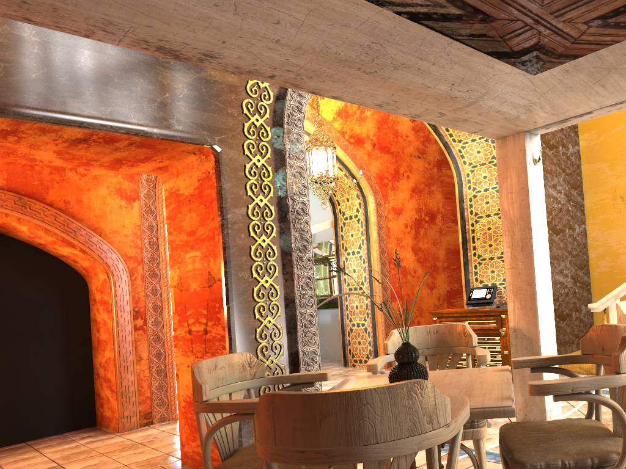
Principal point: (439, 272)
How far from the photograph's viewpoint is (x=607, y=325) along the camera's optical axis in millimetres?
2707

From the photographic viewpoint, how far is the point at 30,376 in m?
6.37

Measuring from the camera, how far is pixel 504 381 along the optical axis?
2572 millimetres

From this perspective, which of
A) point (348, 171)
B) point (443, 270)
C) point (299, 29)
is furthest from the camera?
point (443, 270)

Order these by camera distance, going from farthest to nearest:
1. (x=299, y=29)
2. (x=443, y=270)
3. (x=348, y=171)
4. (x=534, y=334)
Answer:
1. (x=443, y=270)
2. (x=348, y=171)
3. (x=534, y=334)
4. (x=299, y=29)

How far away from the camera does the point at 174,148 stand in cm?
411

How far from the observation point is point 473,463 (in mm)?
3105

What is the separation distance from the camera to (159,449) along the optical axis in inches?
214

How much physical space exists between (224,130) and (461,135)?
13.5 feet

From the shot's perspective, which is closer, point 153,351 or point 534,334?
point 534,334

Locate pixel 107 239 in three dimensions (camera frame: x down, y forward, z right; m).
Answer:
(-0.40, 6.38, -4.06)

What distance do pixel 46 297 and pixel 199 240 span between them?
3617 mm

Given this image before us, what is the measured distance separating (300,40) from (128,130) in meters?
2.33

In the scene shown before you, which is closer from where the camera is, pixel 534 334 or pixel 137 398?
pixel 534 334

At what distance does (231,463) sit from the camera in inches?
101

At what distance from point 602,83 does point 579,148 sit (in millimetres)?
6347

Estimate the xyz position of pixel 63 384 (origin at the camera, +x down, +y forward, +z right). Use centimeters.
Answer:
(143, 661, -473)

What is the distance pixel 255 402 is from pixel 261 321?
2.12 metres

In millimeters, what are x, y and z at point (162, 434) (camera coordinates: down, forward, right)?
(1893, 6052, -3171)

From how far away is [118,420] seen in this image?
6327 millimetres

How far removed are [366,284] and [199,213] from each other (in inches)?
212

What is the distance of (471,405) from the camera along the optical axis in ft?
7.07

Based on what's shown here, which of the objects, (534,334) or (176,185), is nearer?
(534,334)
